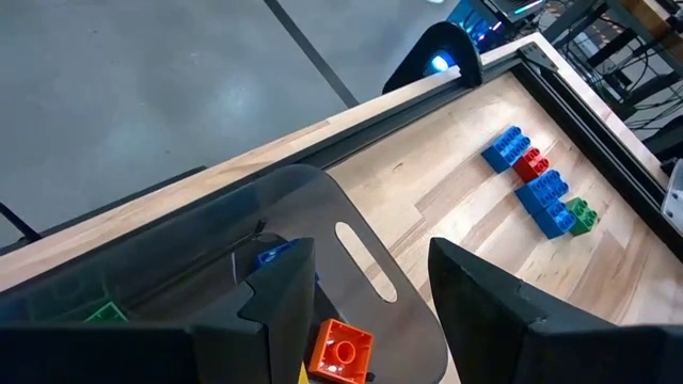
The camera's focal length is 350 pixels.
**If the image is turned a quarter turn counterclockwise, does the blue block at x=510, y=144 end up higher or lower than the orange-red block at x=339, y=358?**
Higher

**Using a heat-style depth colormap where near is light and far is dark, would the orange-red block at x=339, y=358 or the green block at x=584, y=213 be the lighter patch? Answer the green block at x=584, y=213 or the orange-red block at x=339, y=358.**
The orange-red block

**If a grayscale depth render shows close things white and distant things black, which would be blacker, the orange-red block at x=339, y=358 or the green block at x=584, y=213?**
The green block

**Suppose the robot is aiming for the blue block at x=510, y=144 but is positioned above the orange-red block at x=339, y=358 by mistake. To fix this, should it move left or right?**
Right

